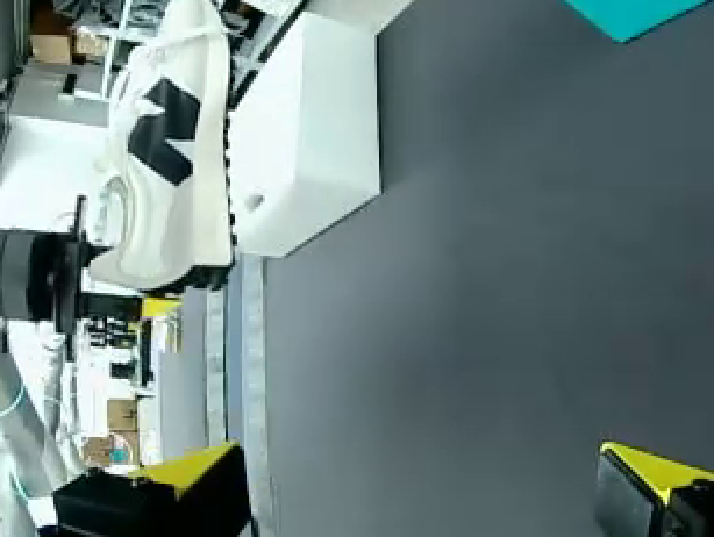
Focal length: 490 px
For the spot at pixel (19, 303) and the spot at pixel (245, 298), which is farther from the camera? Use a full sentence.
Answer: Out of the spot at pixel (19, 303) and the spot at pixel (245, 298), the one further from the camera is the spot at pixel (245, 298).
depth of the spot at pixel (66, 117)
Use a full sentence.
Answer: The spot at pixel (66, 117) appears at a camera distance of 437.0 centimeters.
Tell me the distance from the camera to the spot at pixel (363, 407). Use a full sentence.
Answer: From the lens, the spot at pixel (363, 407) is about 69.1 centimeters away.
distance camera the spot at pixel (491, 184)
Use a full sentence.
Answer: In camera coordinates, the spot at pixel (491, 184) has a depth of 51.5 centimeters.
